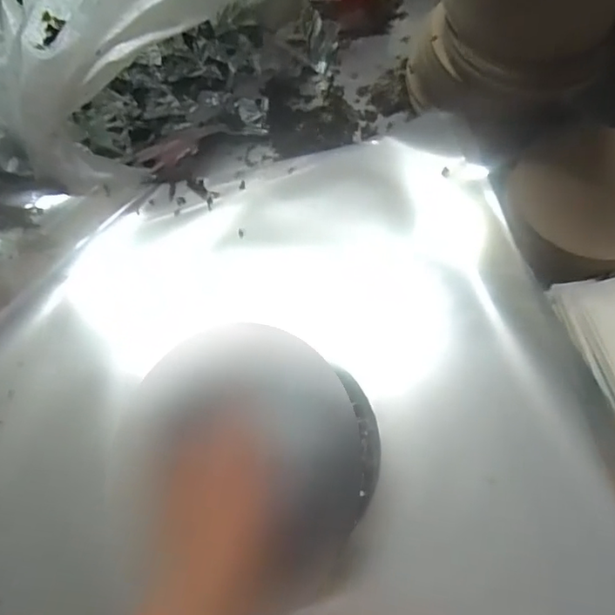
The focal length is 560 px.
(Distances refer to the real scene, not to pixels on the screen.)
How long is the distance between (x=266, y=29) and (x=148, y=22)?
185mm

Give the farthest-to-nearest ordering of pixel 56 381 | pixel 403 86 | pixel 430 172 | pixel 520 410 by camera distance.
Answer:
pixel 403 86
pixel 430 172
pixel 56 381
pixel 520 410

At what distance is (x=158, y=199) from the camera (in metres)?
0.60

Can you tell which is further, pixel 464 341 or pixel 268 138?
pixel 268 138

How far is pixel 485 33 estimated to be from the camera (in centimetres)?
50.0

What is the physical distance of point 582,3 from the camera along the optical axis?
469 mm

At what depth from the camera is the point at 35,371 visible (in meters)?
0.54

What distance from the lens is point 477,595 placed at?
0.47m

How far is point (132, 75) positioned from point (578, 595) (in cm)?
63.3

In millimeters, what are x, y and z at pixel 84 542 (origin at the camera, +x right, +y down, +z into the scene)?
(-199, 211, 504)

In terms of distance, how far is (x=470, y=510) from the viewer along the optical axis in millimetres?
480

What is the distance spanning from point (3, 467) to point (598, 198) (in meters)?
0.61

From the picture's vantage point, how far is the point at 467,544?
1.559ft

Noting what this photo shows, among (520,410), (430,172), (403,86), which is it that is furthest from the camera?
(403,86)

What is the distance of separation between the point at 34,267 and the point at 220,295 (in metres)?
0.17

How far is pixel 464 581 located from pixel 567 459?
0.447 feet

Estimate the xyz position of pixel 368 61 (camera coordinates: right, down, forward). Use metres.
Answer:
(0.074, -0.293, 0.686)

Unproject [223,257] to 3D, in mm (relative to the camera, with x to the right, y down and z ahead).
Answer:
(-85, -50, 585)

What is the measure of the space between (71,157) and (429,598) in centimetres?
51.0

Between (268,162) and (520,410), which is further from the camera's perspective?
(268,162)

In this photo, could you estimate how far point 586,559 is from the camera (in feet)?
1.48

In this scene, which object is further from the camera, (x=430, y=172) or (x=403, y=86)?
(x=403, y=86)

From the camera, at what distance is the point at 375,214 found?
0.59 m
